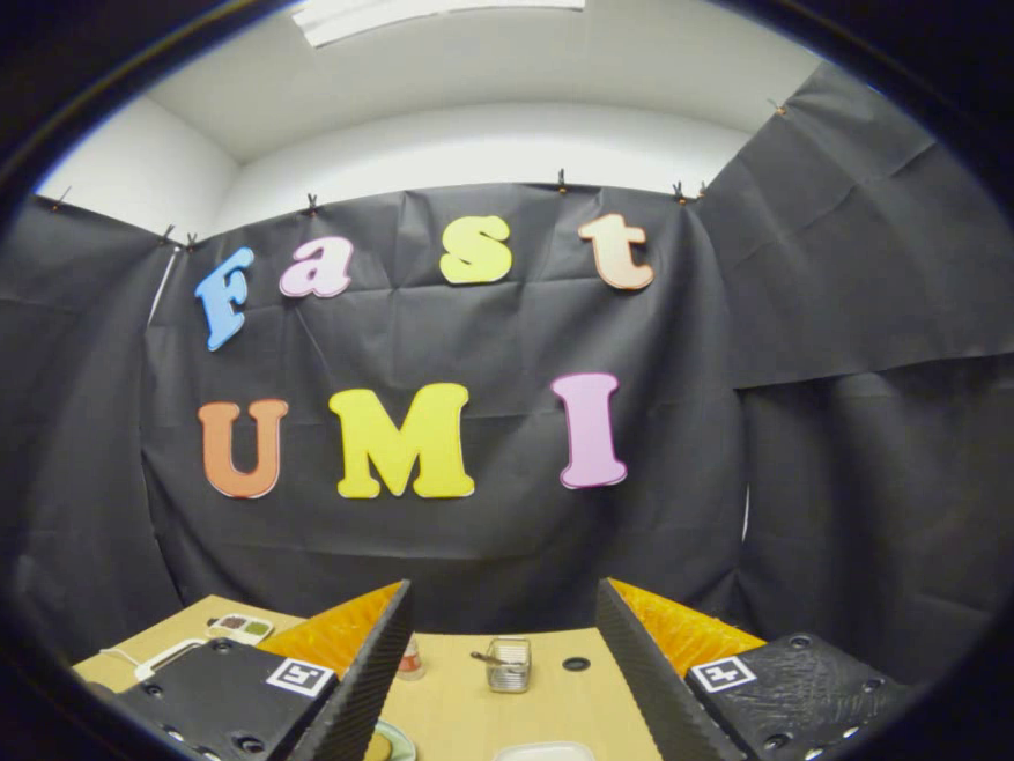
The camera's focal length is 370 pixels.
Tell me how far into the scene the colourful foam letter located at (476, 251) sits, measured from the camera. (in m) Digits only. 0.917
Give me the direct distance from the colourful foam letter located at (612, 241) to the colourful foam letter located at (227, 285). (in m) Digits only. 1.231
